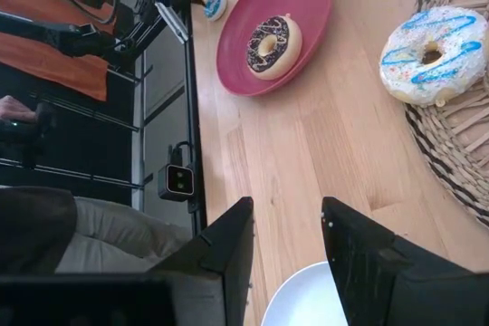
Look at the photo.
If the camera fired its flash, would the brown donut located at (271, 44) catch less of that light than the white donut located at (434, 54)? yes
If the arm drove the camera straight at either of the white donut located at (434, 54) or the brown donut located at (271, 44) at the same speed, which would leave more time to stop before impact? the brown donut
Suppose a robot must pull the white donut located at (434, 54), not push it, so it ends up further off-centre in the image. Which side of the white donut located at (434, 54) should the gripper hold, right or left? right
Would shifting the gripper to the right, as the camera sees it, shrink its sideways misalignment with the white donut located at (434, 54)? yes
